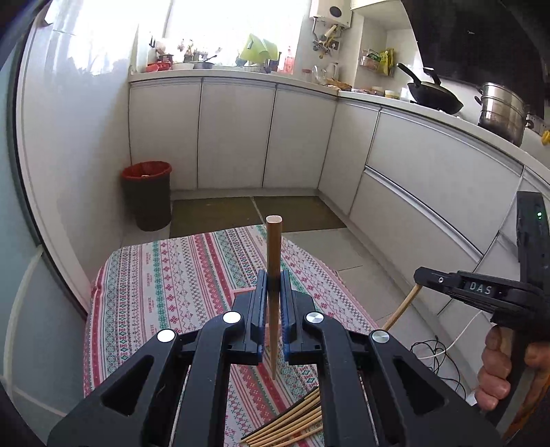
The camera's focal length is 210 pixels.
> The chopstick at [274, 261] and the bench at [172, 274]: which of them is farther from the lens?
The bench, it's more distant.
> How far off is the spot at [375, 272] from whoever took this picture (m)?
Depth: 0.94 meters.
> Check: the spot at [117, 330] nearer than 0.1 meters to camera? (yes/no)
No
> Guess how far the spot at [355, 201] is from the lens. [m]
Somewhere near 1.10 meters.
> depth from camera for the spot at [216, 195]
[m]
It's roughly 1.28 meters from the lens.
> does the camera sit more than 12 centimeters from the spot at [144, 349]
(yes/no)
No
